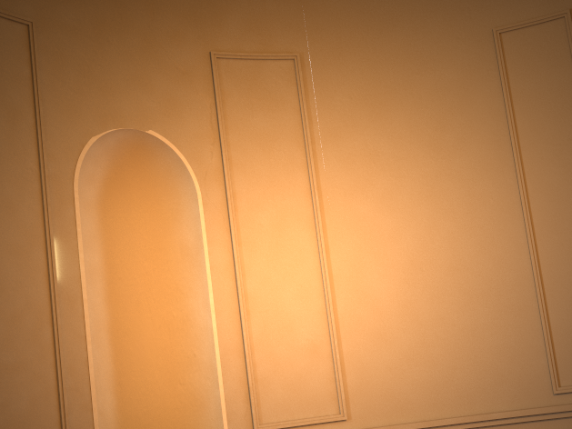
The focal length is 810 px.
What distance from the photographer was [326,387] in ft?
18.9

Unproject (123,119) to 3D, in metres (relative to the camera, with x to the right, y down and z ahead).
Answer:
(-1.12, -0.65, 5.64)

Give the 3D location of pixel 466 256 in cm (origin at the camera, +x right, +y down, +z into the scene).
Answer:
(136, 32, 607)

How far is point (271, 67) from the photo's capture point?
6.30 meters

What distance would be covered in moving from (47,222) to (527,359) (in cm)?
351

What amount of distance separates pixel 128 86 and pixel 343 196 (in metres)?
1.76

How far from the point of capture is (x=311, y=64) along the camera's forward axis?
6381 millimetres

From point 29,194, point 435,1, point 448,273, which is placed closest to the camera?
point 29,194

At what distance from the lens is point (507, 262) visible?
19.7 feet

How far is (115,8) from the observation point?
5.85 m

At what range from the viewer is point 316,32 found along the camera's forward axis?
6.46 metres

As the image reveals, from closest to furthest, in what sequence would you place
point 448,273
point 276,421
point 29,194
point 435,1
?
point 29,194
point 276,421
point 448,273
point 435,1

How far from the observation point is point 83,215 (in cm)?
567

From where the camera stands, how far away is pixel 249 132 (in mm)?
6105

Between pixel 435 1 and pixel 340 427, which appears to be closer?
pixel 340 427

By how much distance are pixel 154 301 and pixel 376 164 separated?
199 cm

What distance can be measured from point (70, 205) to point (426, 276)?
8.65 feet

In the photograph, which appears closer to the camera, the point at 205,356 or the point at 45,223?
the point at 45,223

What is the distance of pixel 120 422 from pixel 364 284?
203cm

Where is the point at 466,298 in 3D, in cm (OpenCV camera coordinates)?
(135, 63, 600)

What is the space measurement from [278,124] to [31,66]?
1.85 metres

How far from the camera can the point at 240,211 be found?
5913mm
